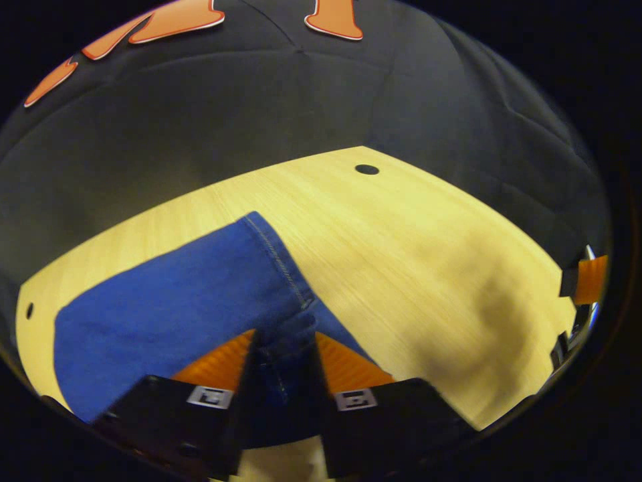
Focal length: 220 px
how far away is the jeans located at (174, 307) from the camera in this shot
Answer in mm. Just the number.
178
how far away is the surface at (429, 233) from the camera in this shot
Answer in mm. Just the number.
298
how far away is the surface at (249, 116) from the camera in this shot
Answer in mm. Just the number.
325
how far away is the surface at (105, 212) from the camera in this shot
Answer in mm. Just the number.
270
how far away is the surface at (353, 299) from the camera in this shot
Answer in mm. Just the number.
217
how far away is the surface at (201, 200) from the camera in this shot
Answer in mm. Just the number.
350
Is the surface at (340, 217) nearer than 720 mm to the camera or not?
yep
